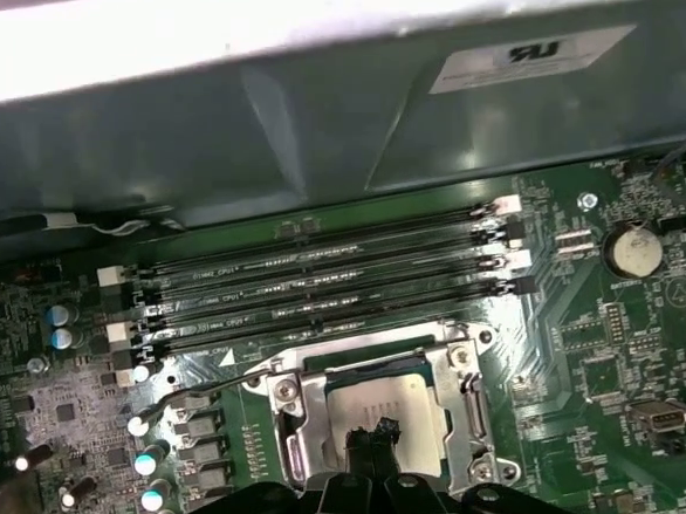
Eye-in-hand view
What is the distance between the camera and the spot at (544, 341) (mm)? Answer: about 189 millimeters
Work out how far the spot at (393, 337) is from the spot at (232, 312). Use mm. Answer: about 65 millimeters
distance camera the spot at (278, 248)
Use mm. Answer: about 185 millimeters
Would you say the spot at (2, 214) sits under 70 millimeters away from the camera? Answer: nope
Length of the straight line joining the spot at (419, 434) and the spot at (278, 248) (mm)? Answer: about 91 millimeters
